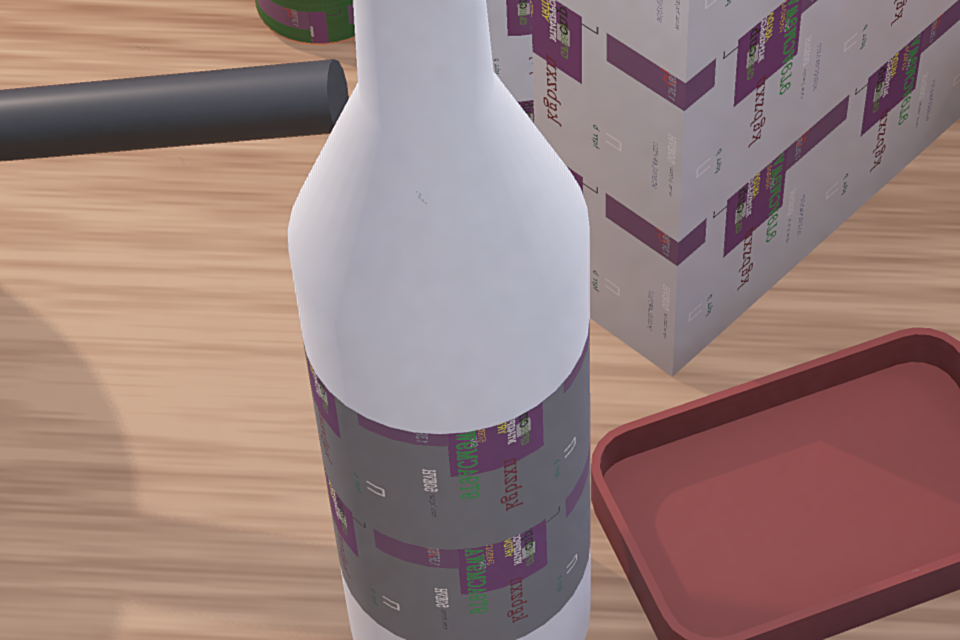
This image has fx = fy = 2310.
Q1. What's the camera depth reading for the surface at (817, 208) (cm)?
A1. Close to 79.4 cm.

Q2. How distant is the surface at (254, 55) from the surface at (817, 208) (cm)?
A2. It's about 22.9 cm.

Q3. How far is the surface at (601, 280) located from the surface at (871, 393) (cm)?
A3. Around 9.7 cm.

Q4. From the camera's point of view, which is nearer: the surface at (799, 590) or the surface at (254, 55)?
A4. That would be the surface at (799, 590).

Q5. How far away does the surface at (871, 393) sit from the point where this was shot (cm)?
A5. Close to 77.0 cm.

